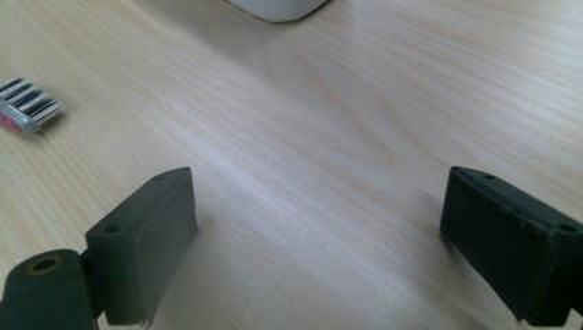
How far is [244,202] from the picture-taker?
0.350 feet

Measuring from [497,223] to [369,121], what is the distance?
0.065 m

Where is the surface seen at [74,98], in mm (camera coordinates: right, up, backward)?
(-95, 29, -131)

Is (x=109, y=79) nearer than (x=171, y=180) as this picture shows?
No

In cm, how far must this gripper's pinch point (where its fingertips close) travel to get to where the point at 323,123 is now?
2.6

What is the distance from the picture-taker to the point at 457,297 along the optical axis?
91 mm

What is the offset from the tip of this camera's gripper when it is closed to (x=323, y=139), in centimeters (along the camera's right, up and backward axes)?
(0.4, 1.6, -0.6)

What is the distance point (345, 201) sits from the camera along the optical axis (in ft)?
0.347

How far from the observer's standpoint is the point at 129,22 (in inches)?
6.05

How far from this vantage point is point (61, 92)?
133 mm

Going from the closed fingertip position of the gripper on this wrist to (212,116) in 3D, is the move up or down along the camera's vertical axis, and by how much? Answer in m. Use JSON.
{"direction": "up", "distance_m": 0.027}

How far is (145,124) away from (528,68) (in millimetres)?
169

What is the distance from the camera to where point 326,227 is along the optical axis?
0.102m

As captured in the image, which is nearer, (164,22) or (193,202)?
(193,202)

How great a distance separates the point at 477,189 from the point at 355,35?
0.331 feet

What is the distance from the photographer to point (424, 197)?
106 mm

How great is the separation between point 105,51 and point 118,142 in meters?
0.057

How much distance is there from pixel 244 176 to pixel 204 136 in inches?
0.98

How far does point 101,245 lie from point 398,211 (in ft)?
0.286

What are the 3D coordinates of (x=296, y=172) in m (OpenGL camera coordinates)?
(0.002, -0.003, -0.112)

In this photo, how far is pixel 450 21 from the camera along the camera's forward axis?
14.8cm

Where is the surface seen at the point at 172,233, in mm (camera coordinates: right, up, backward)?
(-30, -18, -76)

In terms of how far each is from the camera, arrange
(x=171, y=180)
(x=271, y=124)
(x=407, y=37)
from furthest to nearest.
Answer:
(x=407, y=37), (x=271, y=124), (x=171, y=180)

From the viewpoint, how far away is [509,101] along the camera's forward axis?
124mm

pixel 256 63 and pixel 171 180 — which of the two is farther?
pixel 256 63

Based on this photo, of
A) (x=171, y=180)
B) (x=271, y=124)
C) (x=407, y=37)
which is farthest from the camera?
(x=407, y=37)

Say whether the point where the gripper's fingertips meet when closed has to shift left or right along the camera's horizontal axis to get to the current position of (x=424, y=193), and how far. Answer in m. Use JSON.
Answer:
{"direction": "right", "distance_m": 0.039}
